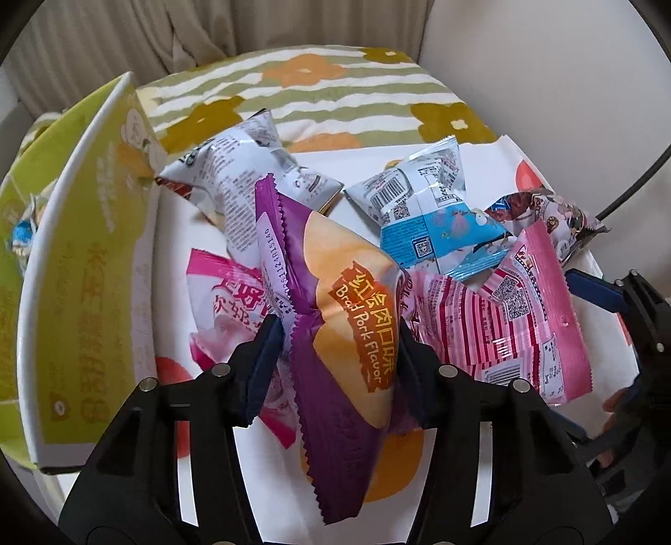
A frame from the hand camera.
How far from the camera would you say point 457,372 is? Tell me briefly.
72mm from the camera.
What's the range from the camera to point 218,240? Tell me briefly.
199mm.
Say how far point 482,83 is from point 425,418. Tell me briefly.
About 1034mm apart.
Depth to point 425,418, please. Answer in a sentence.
I'd estimate 62mm.
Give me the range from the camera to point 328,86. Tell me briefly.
Around 661mm.
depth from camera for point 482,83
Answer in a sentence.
The depth is 648mm.
